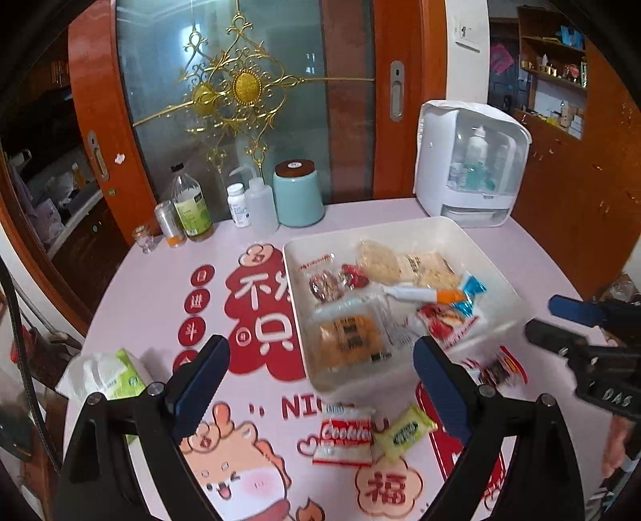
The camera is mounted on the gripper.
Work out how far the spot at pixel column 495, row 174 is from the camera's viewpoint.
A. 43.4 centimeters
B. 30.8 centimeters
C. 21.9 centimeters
A.
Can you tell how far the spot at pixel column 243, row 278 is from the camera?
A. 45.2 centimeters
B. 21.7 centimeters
A.
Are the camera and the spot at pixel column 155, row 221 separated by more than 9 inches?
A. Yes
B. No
A.
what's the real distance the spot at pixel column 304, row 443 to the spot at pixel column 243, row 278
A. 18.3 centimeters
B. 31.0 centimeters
B.
